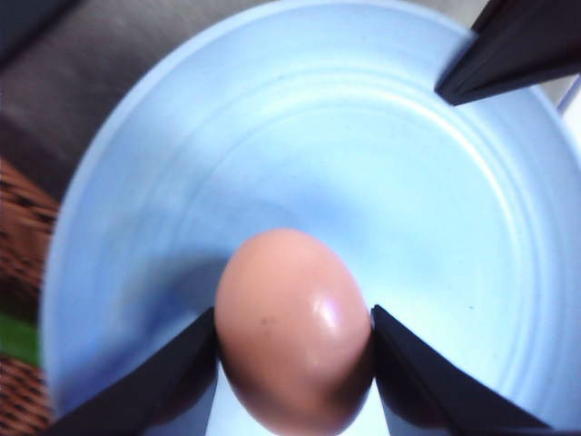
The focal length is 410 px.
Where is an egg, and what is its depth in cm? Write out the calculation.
Pixel: (292, 331)
Opposite edges: (217, 332), (369, 332)
Apparent size = 369 - 217 = 152 px
Actual size ~ 3.9 cm
Depth = focal length * actual size / apparent size = 410 * 3.9 / 152 = 10.5 cm
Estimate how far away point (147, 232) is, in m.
0.137
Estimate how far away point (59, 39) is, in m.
0.242
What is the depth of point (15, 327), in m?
0.190
